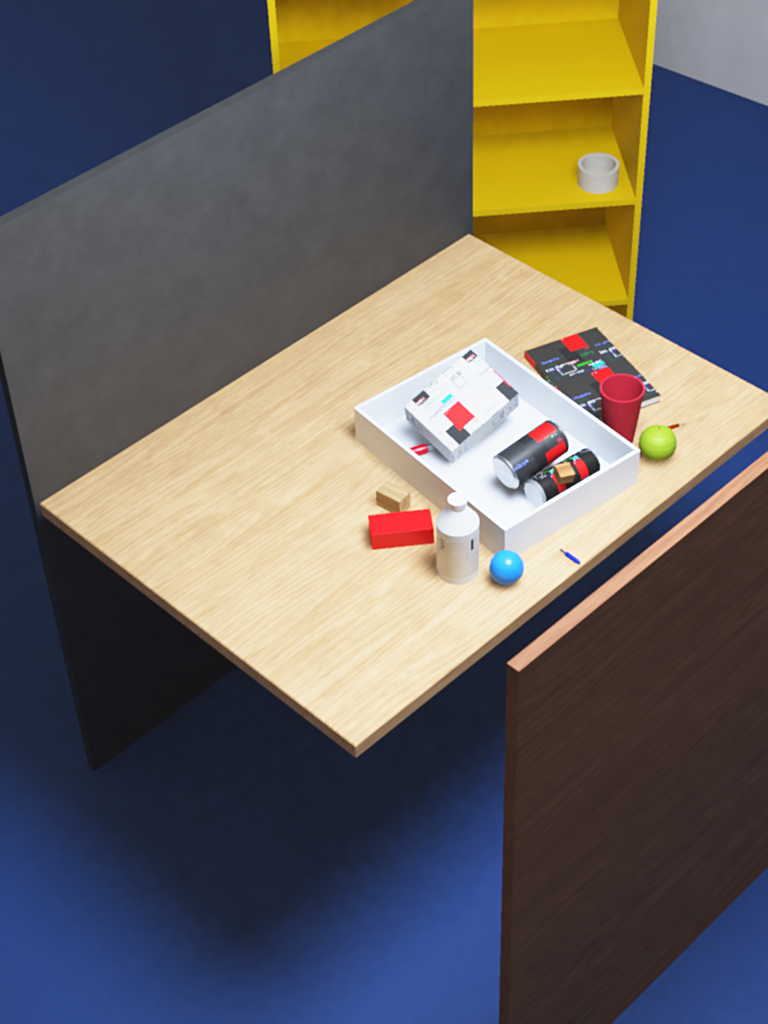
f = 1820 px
Give me the range from the camera to the cup at (621, 404).
=> 310 cm
Need depth of the can at (548, 484) from the camera.
=> 305 cm
Could you estimate how far the block at (392, 498) is from the camera?
=> 306 cm
Give the depth of pixel (561, 410) relative to the camera.
=> 320 cm
How much larger is the depth of pixel (675, 327) than that of pixel (248, 929)?
=> 125 cm
